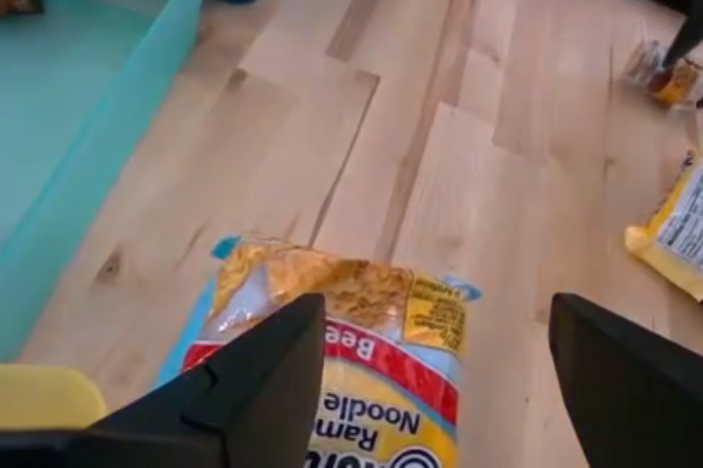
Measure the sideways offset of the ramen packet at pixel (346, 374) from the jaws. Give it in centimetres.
Roughly 2.8 cm left.
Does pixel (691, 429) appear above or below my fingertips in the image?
In the image, pixel (691, 429) is below the fingertips.
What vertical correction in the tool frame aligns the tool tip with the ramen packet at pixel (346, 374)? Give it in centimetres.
You'd move 7.2 cm down.
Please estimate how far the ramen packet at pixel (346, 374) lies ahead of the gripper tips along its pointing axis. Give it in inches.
3.1 in or so.
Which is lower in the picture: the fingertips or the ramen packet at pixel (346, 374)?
The ramen packet at pixel (346, 374) is lower in the picture.
